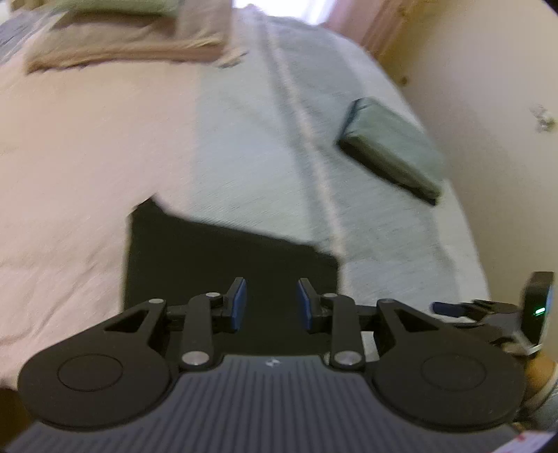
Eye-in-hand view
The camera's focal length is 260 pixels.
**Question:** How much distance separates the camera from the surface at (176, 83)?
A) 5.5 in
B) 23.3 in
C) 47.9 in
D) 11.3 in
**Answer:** B

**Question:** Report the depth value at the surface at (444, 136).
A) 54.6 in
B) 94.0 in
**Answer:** A

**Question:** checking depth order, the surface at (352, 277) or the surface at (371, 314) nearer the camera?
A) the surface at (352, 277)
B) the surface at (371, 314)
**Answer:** B

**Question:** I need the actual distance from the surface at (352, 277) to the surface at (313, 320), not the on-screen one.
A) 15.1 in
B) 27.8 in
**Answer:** A

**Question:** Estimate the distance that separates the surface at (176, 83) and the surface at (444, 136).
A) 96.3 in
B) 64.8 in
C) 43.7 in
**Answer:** B

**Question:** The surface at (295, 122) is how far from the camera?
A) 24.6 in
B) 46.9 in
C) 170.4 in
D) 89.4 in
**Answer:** A

